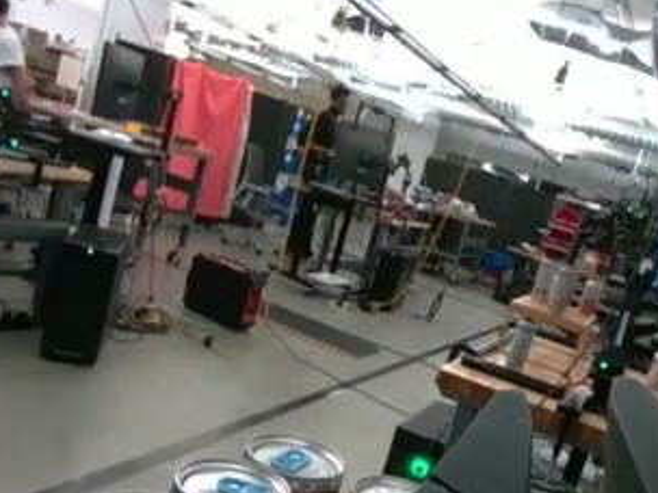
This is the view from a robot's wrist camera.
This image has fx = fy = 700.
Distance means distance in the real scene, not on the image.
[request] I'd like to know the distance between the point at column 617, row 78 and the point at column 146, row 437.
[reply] I'd say 13.9 ft.
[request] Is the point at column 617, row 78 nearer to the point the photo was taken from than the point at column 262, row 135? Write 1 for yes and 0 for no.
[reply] 1
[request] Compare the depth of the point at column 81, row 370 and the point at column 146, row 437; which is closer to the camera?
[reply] Should be the point at column 146, row 437.
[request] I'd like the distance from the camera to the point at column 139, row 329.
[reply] Roughly 13.9 ft.
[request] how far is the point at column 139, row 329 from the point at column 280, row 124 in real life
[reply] ~8.2 ft
